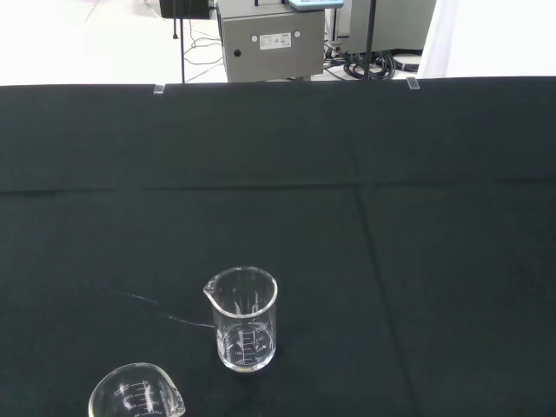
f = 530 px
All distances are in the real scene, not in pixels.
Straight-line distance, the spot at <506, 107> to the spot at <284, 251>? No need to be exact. approx. 561 mm
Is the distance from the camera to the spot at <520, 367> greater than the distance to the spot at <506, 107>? nope
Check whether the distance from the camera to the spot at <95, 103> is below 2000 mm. yep
